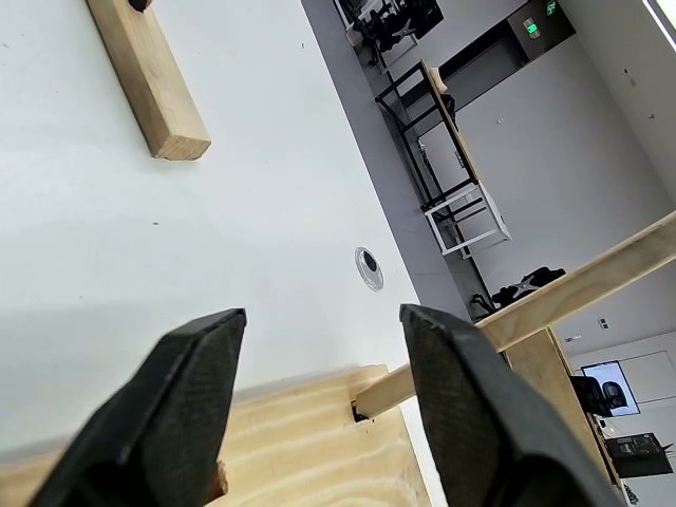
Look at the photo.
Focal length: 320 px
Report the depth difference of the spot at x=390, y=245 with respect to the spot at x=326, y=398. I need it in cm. 23.0cm
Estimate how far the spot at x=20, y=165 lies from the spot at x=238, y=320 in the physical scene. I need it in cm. 13.4cm
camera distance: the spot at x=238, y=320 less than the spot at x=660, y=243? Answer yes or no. yes
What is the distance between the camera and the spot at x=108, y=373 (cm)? 13.5cm
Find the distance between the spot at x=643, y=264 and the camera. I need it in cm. 14.5cm
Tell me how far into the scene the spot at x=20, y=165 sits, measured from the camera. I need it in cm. 13.9cm
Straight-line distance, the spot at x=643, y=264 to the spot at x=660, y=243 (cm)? 1.1cm
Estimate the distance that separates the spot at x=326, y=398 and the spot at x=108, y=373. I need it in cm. 11.8cm
